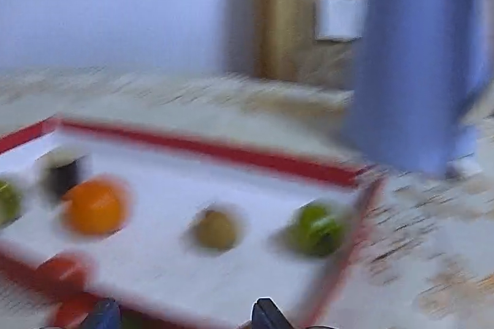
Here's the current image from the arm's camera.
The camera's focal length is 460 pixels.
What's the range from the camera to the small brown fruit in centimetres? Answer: 27.9 centimetres
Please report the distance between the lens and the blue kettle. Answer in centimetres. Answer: 35.0 centimetres
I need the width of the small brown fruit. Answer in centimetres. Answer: 2.9 centimetres
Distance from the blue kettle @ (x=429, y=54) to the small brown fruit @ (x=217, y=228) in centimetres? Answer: 25.4 centimetres
